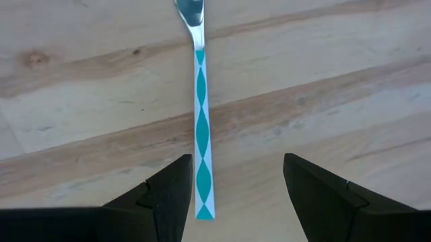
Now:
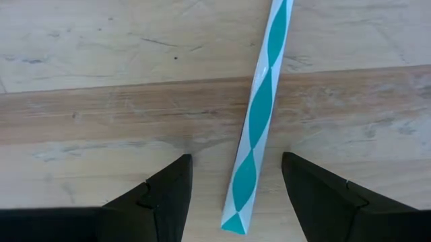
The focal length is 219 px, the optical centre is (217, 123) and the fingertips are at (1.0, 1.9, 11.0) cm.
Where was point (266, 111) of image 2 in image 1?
[205, 132]
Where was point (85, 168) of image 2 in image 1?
[88, 197]
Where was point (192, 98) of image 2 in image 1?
[158, 133]
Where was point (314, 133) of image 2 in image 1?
[244, 139]
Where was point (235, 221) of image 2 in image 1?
[204, 211]
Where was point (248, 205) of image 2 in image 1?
[209, 197]
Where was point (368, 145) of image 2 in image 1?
[279, 140]
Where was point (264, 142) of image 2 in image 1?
[210, 152]
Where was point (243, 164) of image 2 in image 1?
[199, 169]
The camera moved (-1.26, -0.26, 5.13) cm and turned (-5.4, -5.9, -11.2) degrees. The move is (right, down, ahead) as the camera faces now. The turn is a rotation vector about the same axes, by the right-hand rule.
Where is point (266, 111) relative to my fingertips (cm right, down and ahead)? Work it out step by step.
In image 1: (205, 132)
Lens distortion: small
With the camera's turn undone = (205, 132) rotated by (5.4, 5.9, 11.2) degrees = (228, 111)
Disparity in x = 228 − 266 = -38 px
Pixels from centre = 228 − 217 = 11 px
Depth = (focal length × move right − pixels from centre × move ahead) / disparity = (219 × (-1.26) − 11 × 5.13) / (-38) = (-275.94 − 56.43) / (-38) = -332.37 / (-38) = 8.7 cm
Right of the camera = (x − centre x) × depth / focal length = (266 − 217) × 8.7 / 219 = 1.9 cm
Down from the camera = (y − centre y) × depth / focal length = (111 − 123) × 8.7 / 219 = -0.5 cm
From the fingertips = (right, down, depth) − fingertips = (1.9, -0.5, 8.7) − (1.0, 1.9, 11.0) = (0.9, -2.4, -2.3) cm
Is that point where the fingertips would close? no
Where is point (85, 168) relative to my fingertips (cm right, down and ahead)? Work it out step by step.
In image 1: (88, 197)
Lens distortion: small
With the camera's turn undone = (88, 197) rotated by (5.4, 5.9, 11.2) degrees = (110, 149)
Disparity in x = 110 − 85 = 25 px
Pixels from centre = 110 − 217 = -107 px
Depth = (focal length × move right − pixels from centre × move ahead) / disparity = (219 × (-1.26) − (-107) × 5.13) / 25 = (-275.94 − (-548.91)) / 25 = 272.97 / 25 = 10.9 cm
Right of the camera = (x − centre x) × depth / focal length = (85 − 217) × 10.9 / 219 = -6.6 cm
Down from the camera = (y − centre y) × depth / focal length = (168 − 123) × 10.9 / 219 = 2.2 cm
From the fingertips = (right, down, depth) − fingertips = (-6.6, 2.2, 10.9) − (1.0, 1.9, 11.0) = (-7.6, 0.3, -0.1) cm
Is that point where the fingertips would close? no
